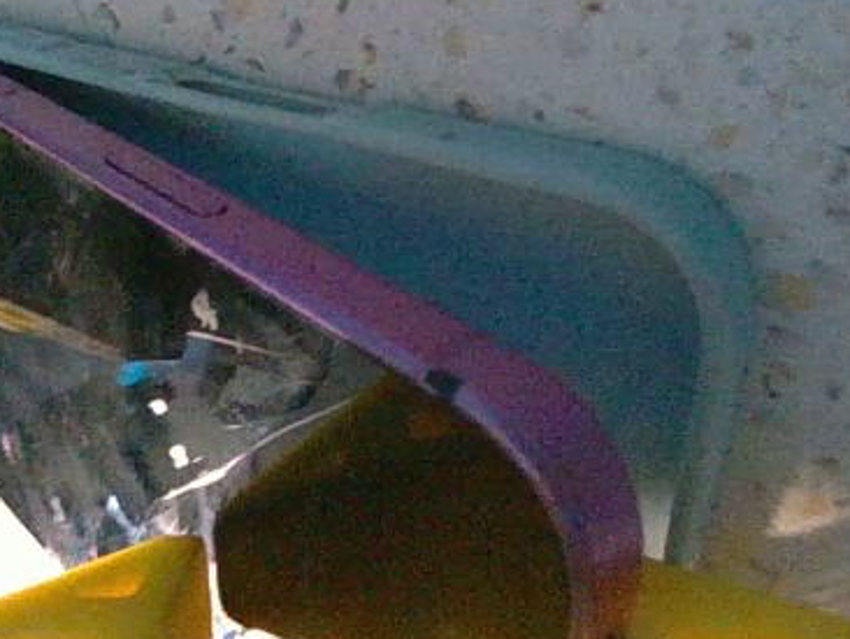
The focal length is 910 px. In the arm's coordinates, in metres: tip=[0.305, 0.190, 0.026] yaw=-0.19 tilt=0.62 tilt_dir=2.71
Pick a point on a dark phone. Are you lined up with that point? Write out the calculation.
Dark phone: at (56, 261)
Spot straight below the gripper: (374, 584)
Gap right in the picture ≈ -0.051 m
Gap up in the picture ≈ 0.024 m
Picture right, in the arm's axes = (cos(yaw), sin(yaw)) = (cos(-0.19), sin(-0.19)) = (0.982, -0.189)
Picture up, in the arm's axes = (-sin(yaw), cos(yaw)) = (0.189, 0.982)
Move = gap right × picture right + gap up × picture up = -0.051 × (0.982, -0.189) + 0.024 × (0.189, 0.982) = (-0.046, 0.033) m
Goal = tip + move = (0.305, 0.190) + (-0.046, 0.033) = (0.259, 0.223) m
Distance to move = √((-0.046)² + 0.033²) = 0.057 m
Lined up (within 0.02 m)? 0.057 ≥ 0.02, so no
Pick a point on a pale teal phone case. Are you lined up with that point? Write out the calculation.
Pale teal phone case: at (544, 238)
Spot straight below the gripper: (374, 584)
Gap right in the picture ≈ 0.011 m
Gap up in the picture ≈ 0.035 m
Picture right, in the arm's axes = (cos(yaw), sin(yaw)) = (cos(-0.19), sin(-0.19)) = (0.982, -0.189)
Picture up, in the arm's axes = (-sin(yaw), cos(yaw)) = (0.189, 0.982)
Move = gap right × picture right + gap up × picture up = 0.011 × (0.982, -0.189) + 0.035 × (0.189, 0.982) = (0.017, 0.032) m
Goal = tip + move = (0.305, 0.190) + (0.017, 0.032) = (0.322, 0.222) m
Distance to move = √(0.017² + 0.032²) = 0.036 m
Lined up (within 0.02 m)? 0.036 ≥ 0.02, so no
